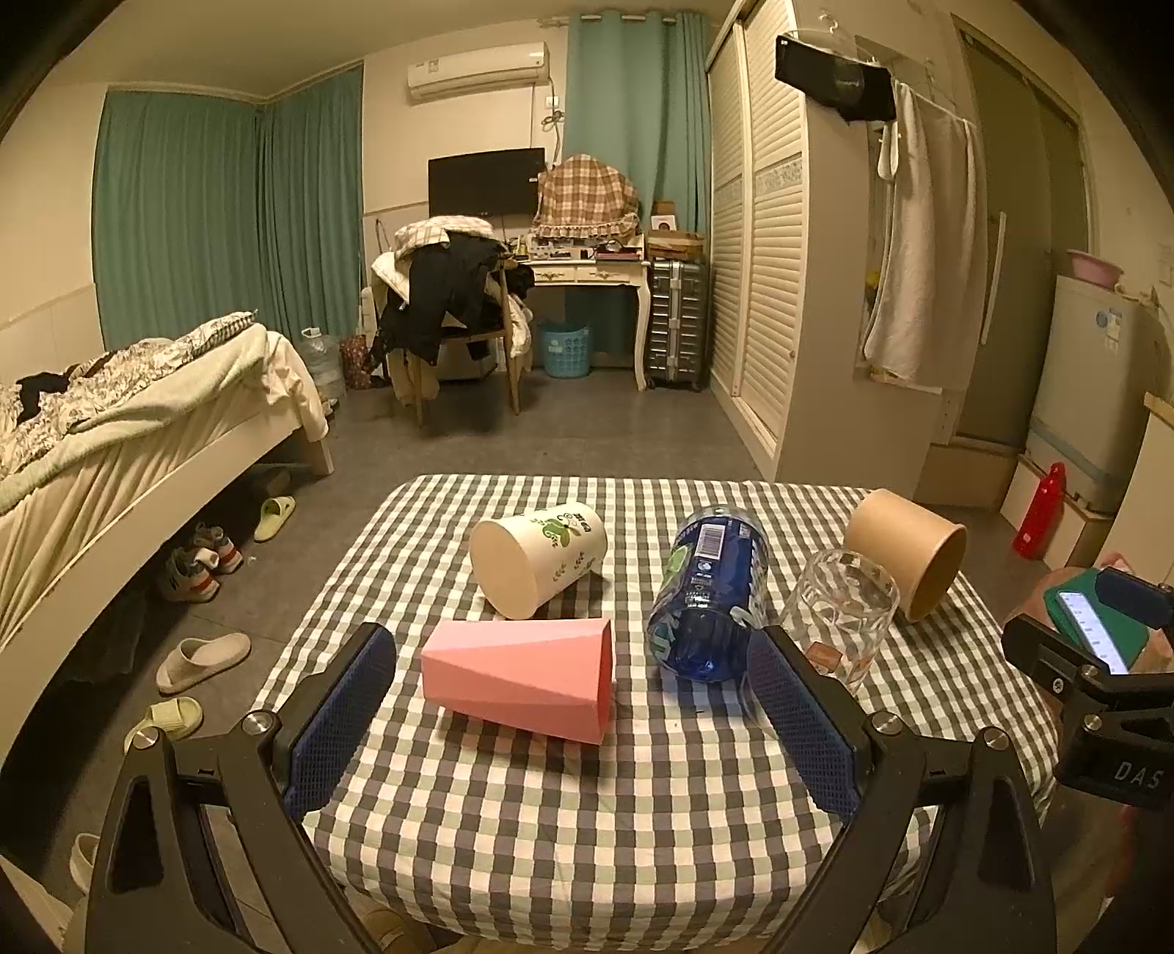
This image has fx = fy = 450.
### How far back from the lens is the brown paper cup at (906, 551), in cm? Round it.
26 centimetres, roughly.

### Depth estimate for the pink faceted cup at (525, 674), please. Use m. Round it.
The pink faceted cup at (525, 674) sits about 0.20 metres away.

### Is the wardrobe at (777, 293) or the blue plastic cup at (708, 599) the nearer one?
Should be the blue plastic cup.

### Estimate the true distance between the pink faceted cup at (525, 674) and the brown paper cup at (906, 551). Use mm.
Around 279 millimetres.

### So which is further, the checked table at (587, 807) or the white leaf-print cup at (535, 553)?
The white leaf-print cup.

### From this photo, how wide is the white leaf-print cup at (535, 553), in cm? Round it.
6 centimetres

